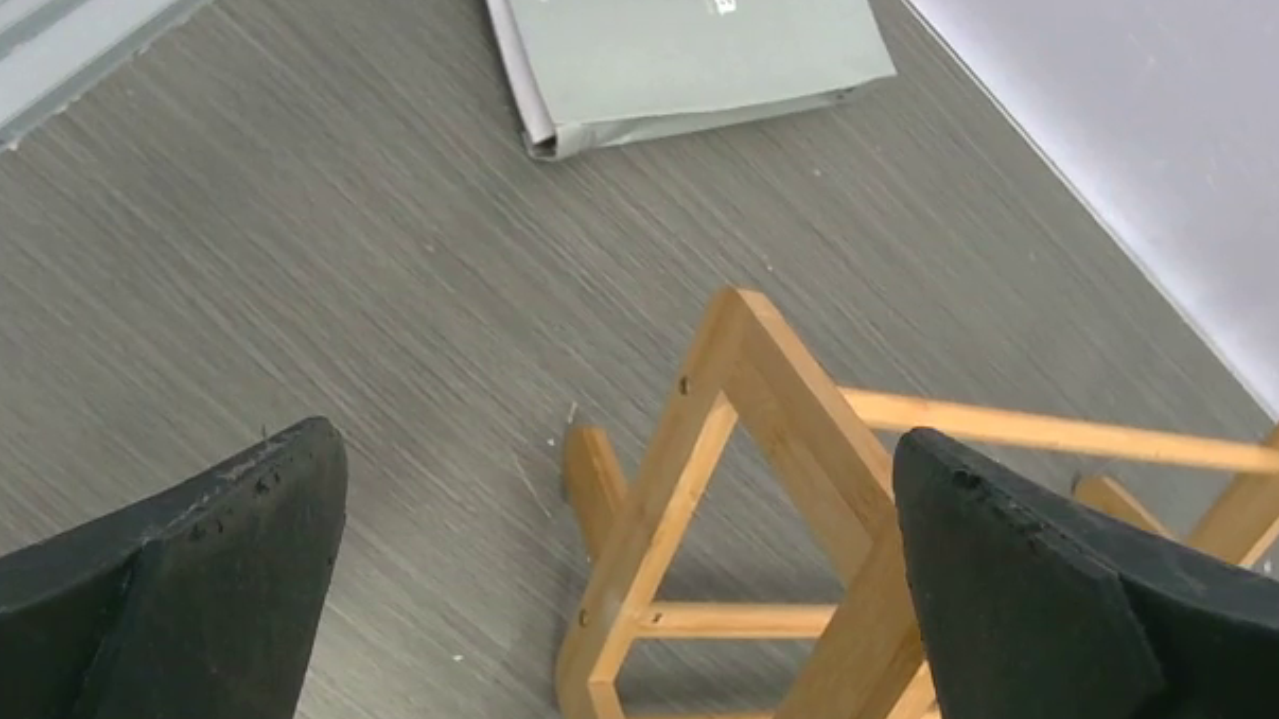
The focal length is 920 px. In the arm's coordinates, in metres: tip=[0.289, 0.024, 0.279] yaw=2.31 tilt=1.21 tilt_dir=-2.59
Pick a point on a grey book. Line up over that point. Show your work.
Grey book: pixel (679, 7)
Spot straight below the gripper: (328, 542)
Error right in the picture ≈ 0.139 m
Error up in the picture ≈ 0.270 m
Picture right, in the arm's axes = (cos(yaw), sin(yaw)) = (cos(2.31), sin(2.31)) = (-0.674, 0.739)
Picture up, in the arm's axes = (-sin(yaw), cos(yaw)) = (-0.739, -0.674)
Move = error right · picture right + error up · picture up = 0.139 · (-0.674, 0.739) + 0.270 · (-0.739, -0.674) = (-0.293, -0.079) m
New position = tip + move = (0.289, 0.024) + (-0.293, -0.079) = (-0.004, -0.055) m
Length of the move = √((-0.293)² + (-0.079)²) = 0.303 m
Lined up to begin with (within 0.02 m)? 0.303 ≥ 0.02, so no
